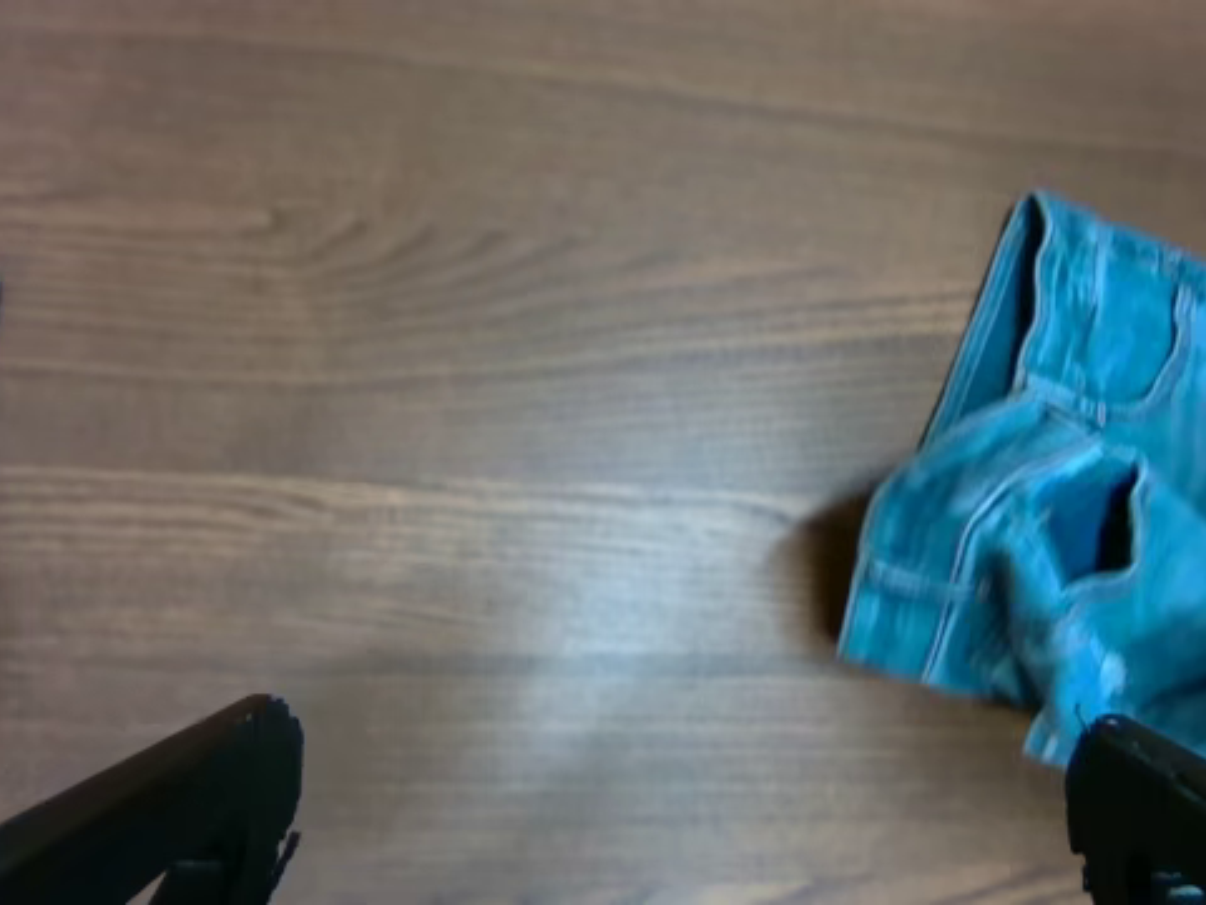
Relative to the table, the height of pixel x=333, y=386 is 0.00 metres.
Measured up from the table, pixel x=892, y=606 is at 0.05 metres.
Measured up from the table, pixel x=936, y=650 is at 0.05 metres.
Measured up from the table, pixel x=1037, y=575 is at 0.10 metres.
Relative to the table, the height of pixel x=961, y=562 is 0.08 metres.
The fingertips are 0.25 metres off the table.
